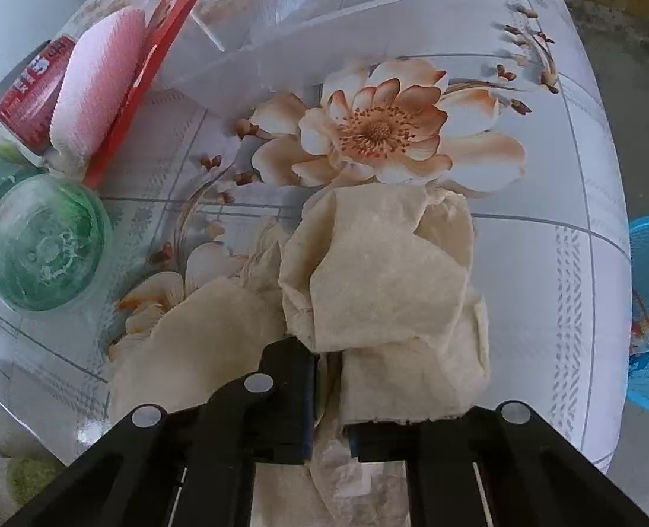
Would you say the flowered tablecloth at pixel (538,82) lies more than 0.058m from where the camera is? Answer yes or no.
Yes.
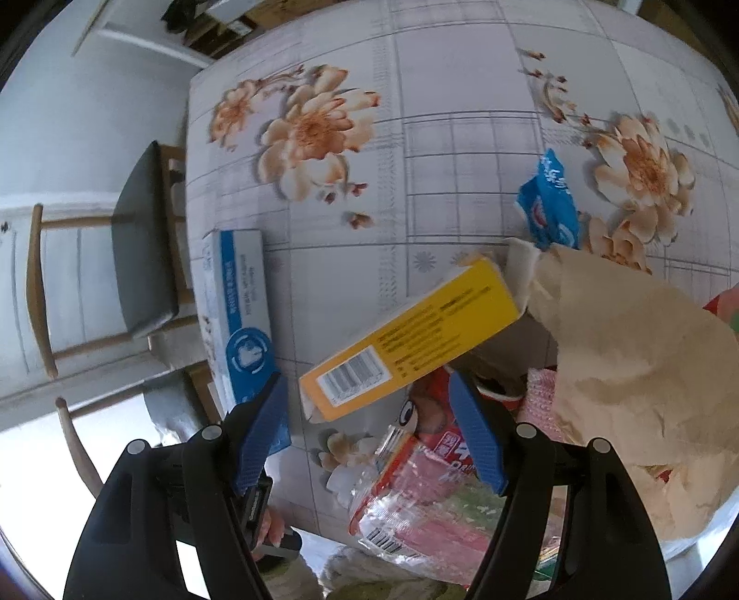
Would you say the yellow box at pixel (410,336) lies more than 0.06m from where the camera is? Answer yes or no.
Yes.
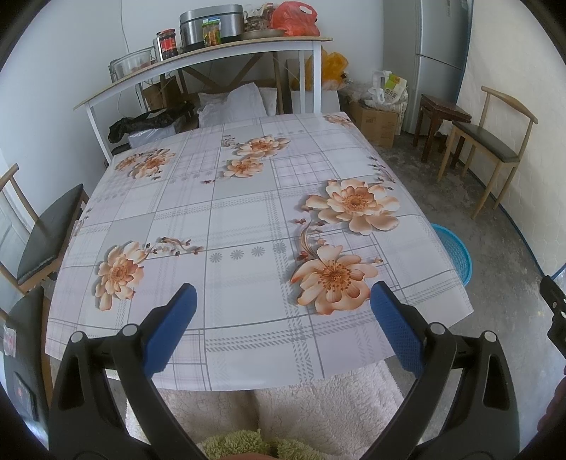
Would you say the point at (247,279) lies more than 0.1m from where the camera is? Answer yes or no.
Yes.
